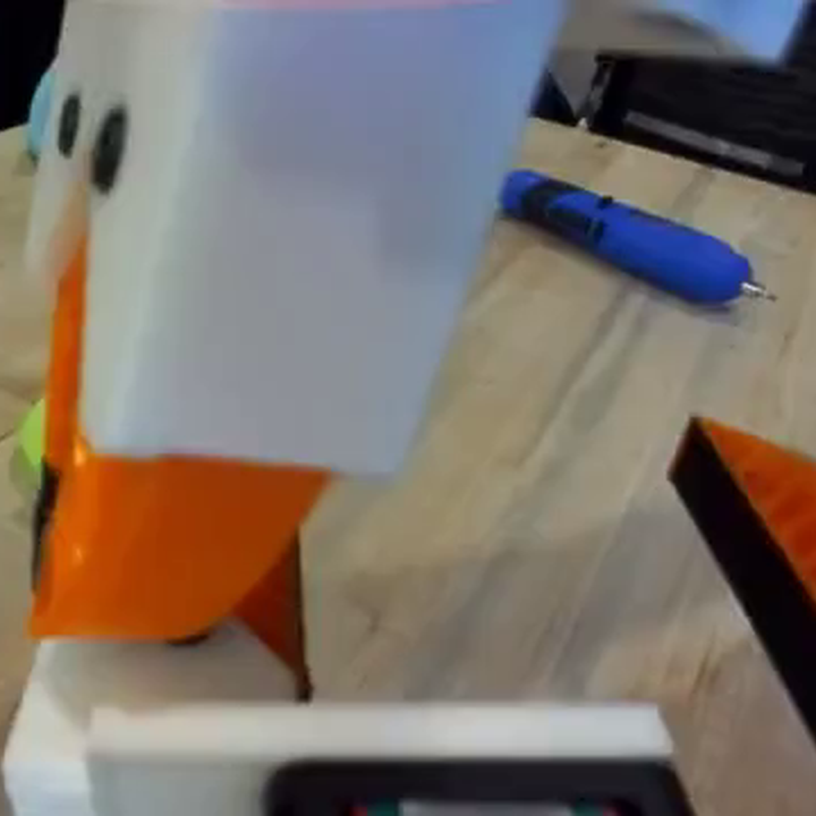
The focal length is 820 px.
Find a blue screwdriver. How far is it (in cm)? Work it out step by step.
Position in the image: (660, 250)
Endpoints: (628, 270), (649, 213)
Size in the image = √((649 - 628)² + (270 - 213)²) = 61 px
Actual size ≈ 4.3 cm
Distance = focal length · actual size / size in the image = 820 · 4.3 / 61 = 57.8 cm
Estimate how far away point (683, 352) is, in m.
0.548
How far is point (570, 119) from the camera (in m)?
1.894
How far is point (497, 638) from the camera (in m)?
0.352
